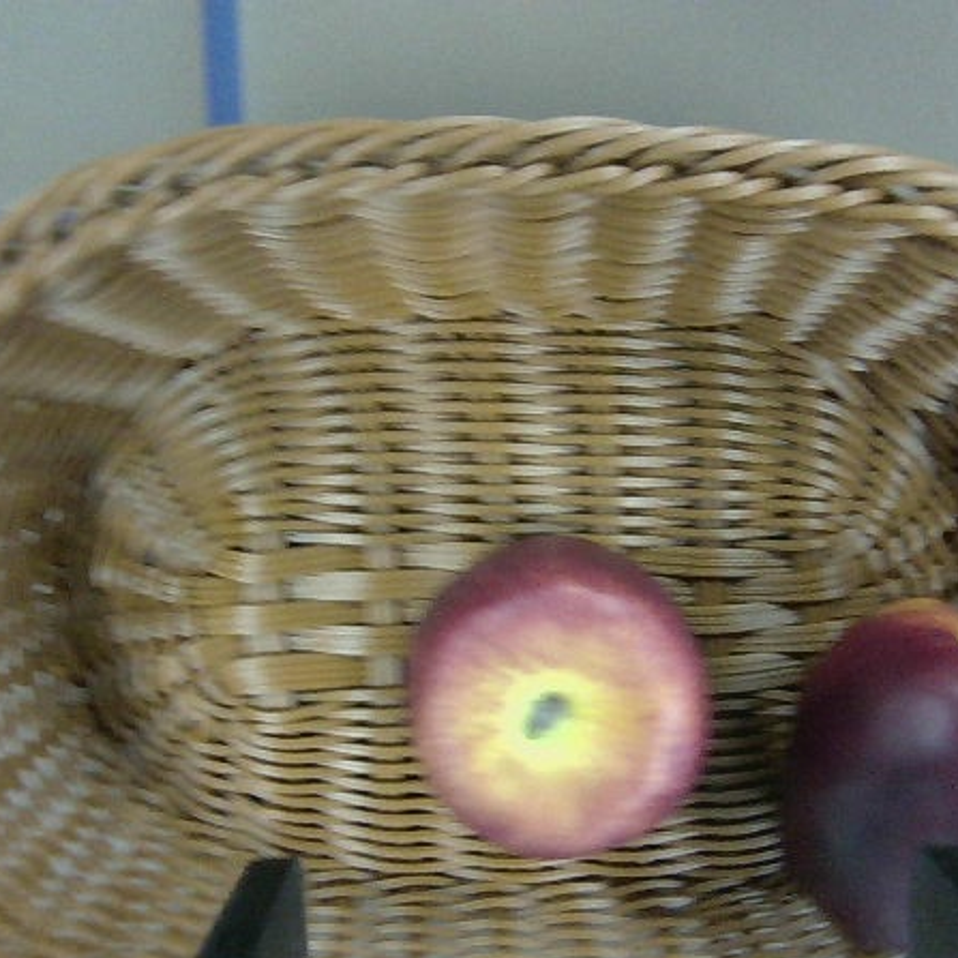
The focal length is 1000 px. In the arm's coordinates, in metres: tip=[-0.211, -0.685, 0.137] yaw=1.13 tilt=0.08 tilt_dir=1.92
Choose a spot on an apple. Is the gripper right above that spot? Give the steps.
Apple: at (558, 684)
Spot straight below the gripper: (564, 753)
Offset right in the image: about -0.001 m
Offset up in the image: about 0.016 m
Image right, in the arm's axes = (cos(yaw), sin(yaw)) = (cos(1.13), sin(1.13)) = (0.427, 0.904)
Image up, in the arm's axes = (-sin(yaw), cos(yaw)) = (-0.904, 0.427)
Move = offset right * image right + offset up * image up = -0.001 * (0.427, 0.904) + 0.016 * (-0.904, 0.427) = (-0.015, 0.006) m
Target = tip + move = (-0.211, -0.685) + (-0.015, 0.006) = (-0.226, -0.679) m
Length of the move = sqrt((-0.015)^2 + 0.006^2) = 0.016 m
Lined up (within 0.02 m)? 0.016 < 0.02, so yes
